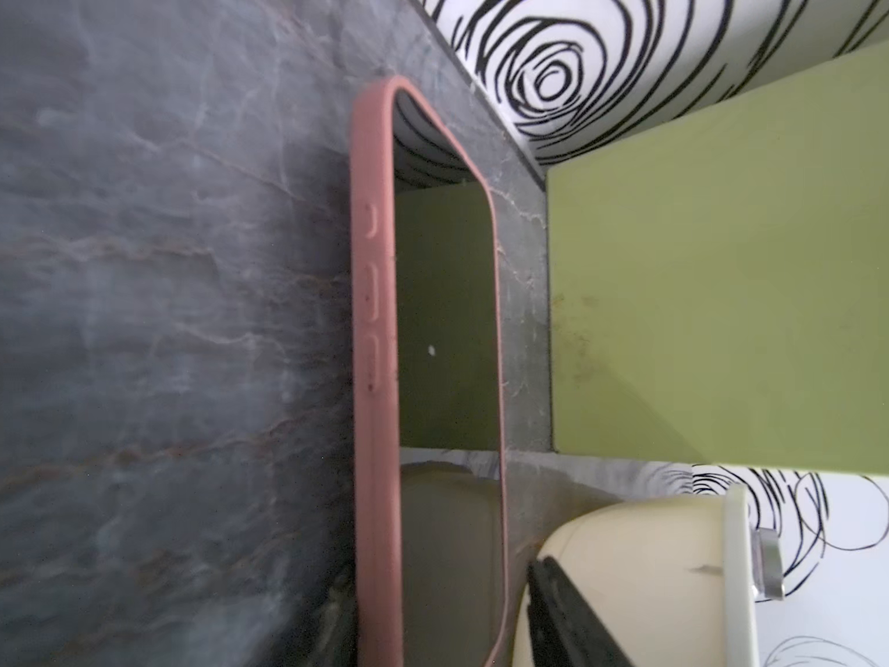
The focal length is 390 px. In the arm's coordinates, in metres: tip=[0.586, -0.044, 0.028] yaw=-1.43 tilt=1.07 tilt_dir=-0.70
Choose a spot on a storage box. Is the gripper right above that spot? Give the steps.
Storage box: pixel (647, 561)
Where the gripper would land: (422, 567)
Gap right in the image ≈ 0.074 m
Gap up in the image ≈ -0.011 m
Image right, in the arm's axes = (cos(yaw), sin(yaw)) = (cos(-1.43), sin(-1.43)) = (0.140, -0.990)
Image up, in the arm's axes = (-sin(yaw), cos(yaw)) = (0.990, 0.140)
Move = gap right × image right + gap up × image up = 0.074 × (0.140, -0.990) + (-0.011) × (0.990, 0.140) = (-0.001, -0.075) m
New position = tip + move = (0.586, -0.044) + (-0.001, -0.075) = (0.585, -0.119) m
Distance to move = √((-0.001)² + (-0.075)²) = 0.075 m
Lined up (within 0.02 m)? 0.075 ≥ 0.02, so no
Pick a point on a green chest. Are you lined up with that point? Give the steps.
Green chest: pixel (768, 272)
Where the gripper would land: (422, 567)
Gap right in the image ≈ 0.119 m
Gap up in the image ≈ 0.090 m
Image right, in the arm's axes = (cos(yaw), sin(yaw)) = (cos(-1.43), sin(-1.43)) = (0.140, -0.990)
Image up, in the arm's axes = (-sin(yaw), cos(yaw)) = (0.990, 0.140)
Move = gap right × image right + gap up × image up = 0.119 × (0.140, -0.990) + 0.090 × (0.990, 0.140) = (0.106, -0.105) m
New position = tip + move = (0.586, -0.044) + (0.106, -0.105) = (0.692, -0.149) m
Distance to move = √(0.106² + (-0.105)²) = 0.149 m
Lined up (within 0.02 m)? 0.149 ≥ 0.02, so no
